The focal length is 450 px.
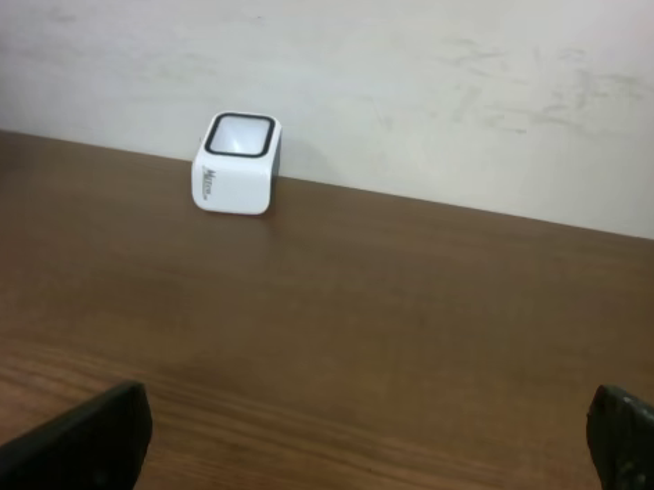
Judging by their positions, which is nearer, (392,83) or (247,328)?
(247,328)

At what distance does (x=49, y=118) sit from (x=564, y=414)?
778 mm

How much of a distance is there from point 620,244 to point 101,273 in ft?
1.97

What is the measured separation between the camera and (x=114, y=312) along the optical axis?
0.38 metres

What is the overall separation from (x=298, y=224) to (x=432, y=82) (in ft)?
0.80

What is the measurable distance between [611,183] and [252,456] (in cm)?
53.8

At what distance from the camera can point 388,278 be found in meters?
0.45

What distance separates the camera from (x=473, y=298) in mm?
427

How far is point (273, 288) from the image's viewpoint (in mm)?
422

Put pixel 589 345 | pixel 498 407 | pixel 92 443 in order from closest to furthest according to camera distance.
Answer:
pixel 92 443
pixel 498 407
pixel 589 345

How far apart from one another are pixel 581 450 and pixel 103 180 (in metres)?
0.60

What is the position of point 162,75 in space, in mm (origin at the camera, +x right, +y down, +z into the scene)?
(-222, -232, 633)

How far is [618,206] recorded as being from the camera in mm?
560

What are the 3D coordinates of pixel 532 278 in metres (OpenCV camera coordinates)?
(0.222, 0.036, 0.464)

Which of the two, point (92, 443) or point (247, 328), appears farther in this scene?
point (247, 328)

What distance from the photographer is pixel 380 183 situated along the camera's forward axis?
0.63m

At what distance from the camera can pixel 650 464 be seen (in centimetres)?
7.0

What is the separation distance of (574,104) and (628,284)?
0.22 m

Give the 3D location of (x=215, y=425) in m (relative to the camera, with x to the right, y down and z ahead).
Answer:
(-0.070, 0.114, 0.292)

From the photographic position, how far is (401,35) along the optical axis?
0.53 metres

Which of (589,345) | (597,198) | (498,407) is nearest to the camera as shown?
(498,407)

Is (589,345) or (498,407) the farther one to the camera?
(589,345)

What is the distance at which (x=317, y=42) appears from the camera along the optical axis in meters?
0.56
